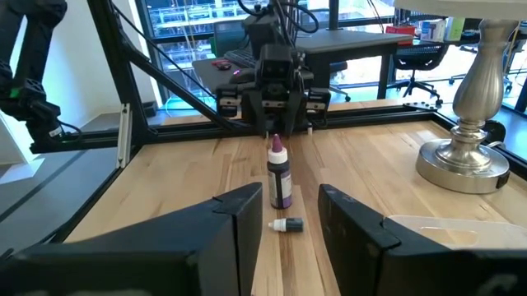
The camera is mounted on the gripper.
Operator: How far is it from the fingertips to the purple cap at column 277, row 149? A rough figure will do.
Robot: 26 cm
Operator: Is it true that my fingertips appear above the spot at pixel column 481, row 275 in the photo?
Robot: yes
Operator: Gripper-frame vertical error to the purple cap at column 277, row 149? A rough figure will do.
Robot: down 7 cm
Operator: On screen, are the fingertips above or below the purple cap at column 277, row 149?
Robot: below
